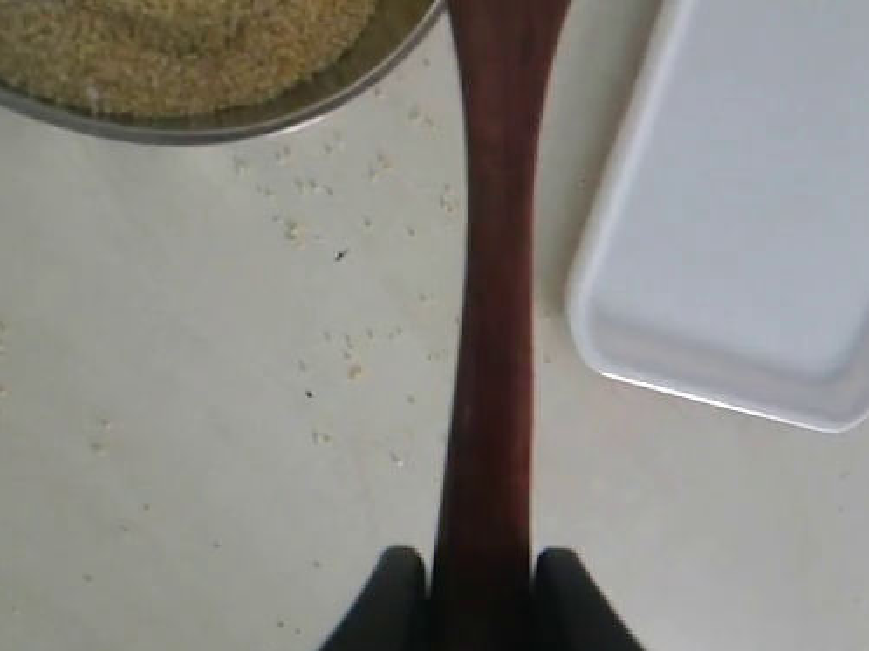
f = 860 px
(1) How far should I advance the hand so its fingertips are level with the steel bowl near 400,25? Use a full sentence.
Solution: In the pointing direction, the distance still to close between the jaws and the steel bowl near 400,25 is 92 mm.
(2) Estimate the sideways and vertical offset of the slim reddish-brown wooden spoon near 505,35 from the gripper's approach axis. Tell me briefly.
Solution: Move the gripper 3 mm right and 75 mm up.
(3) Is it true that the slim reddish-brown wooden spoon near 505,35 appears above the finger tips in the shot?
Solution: Yes.
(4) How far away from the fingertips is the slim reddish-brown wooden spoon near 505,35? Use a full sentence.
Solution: The separation between the fingertips and the slim reddish-brown wooden spoon near 505,35 measures 76 mm.
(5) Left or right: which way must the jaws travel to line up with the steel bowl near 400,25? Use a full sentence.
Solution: The lateral correction needed for the steel bowl near 400,25 is to the left.
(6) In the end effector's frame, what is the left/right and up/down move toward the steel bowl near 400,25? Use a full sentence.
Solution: It's 16 mm left and 78 mm up in the gripper's frame.
